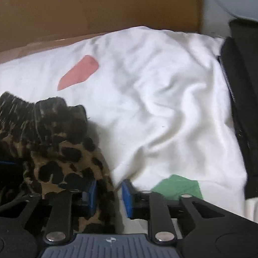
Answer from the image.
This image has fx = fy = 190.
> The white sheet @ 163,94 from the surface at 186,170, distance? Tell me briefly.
4.0 inches
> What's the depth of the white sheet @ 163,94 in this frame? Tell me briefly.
Roughly 8.9 inches from the viewpoint.
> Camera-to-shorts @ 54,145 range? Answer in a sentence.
It's 6.7 inches away.
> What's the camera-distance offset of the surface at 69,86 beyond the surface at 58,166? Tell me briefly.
by 4.1 inches
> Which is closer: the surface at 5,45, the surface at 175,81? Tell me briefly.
The surface at 175,81, it seems.
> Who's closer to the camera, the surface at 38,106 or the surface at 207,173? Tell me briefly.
Looks like the surface at 207,173.
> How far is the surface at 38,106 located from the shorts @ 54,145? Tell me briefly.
Somewhere around 2.0 inches.
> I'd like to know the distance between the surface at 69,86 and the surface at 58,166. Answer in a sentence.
It's about 5.8 inches.
